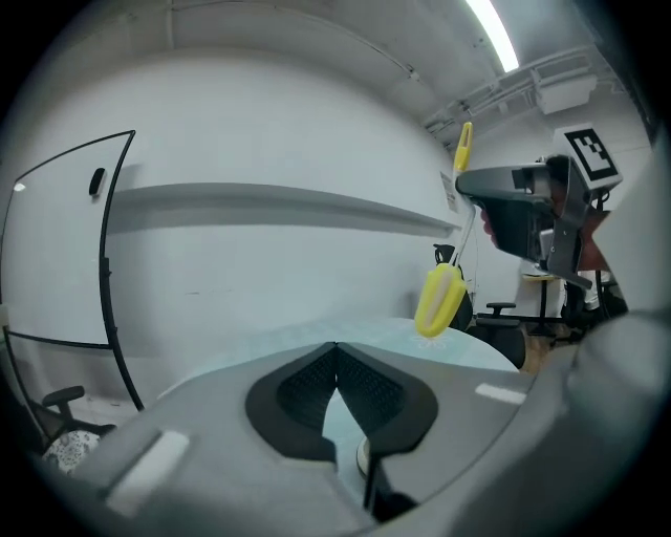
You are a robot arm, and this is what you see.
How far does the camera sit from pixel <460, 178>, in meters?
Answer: 0.146 meters, roughly.
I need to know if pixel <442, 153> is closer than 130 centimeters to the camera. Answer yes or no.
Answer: No
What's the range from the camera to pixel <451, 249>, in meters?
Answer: 1.148 meters, roughly.
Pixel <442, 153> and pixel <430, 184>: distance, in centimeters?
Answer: Around 133.3 centimeters.
